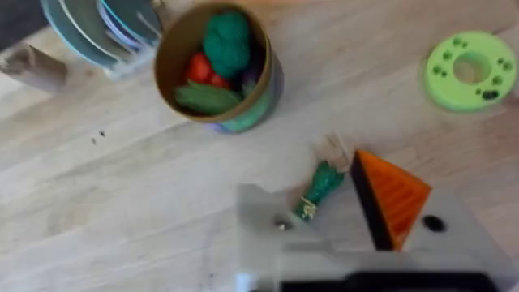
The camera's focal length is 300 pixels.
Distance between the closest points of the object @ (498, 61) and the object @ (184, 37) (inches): 6.5
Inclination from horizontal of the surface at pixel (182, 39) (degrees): 76
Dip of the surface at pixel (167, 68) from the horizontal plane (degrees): 80
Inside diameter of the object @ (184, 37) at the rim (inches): 5.3
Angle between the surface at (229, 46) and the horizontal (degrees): 26
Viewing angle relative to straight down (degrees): 18
